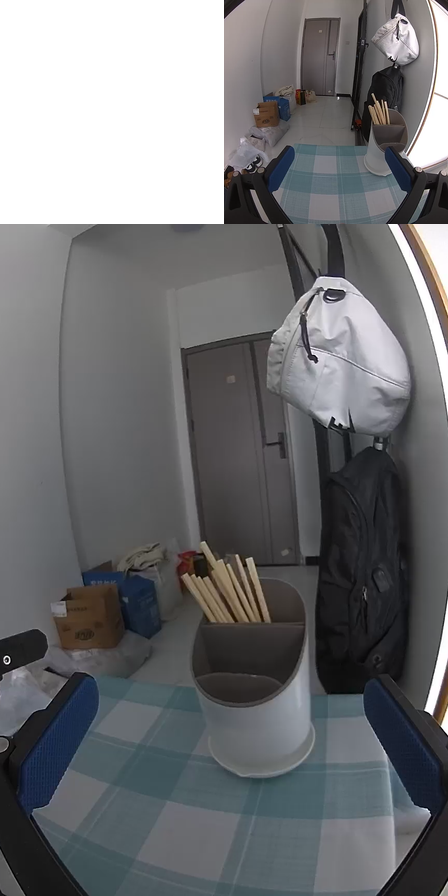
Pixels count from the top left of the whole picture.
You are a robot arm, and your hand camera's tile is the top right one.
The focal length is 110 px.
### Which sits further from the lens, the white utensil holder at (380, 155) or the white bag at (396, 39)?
The white bag

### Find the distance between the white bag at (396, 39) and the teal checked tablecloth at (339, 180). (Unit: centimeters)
Approximately 56.9 centimeters

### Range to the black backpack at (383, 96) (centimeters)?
Approximately 47.2 centimeters

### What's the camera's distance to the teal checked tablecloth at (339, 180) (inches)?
Approximately 9.8 inches

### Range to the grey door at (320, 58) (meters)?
Approximately 2.217 meters

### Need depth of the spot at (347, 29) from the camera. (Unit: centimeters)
Approximately 188.6 centimeters

